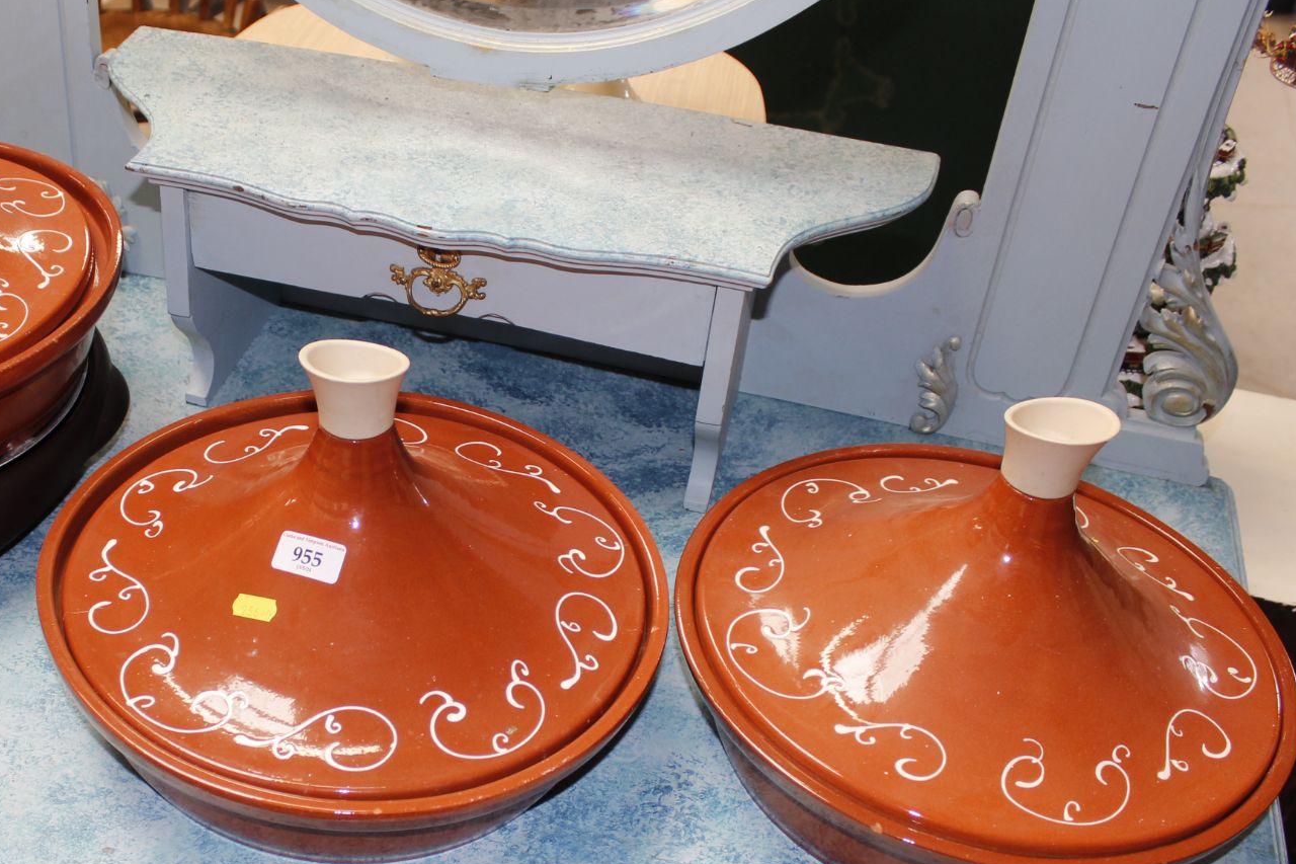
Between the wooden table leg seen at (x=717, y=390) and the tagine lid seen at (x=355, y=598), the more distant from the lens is the wooden table leg.
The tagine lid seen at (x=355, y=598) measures 30 centimeters across.
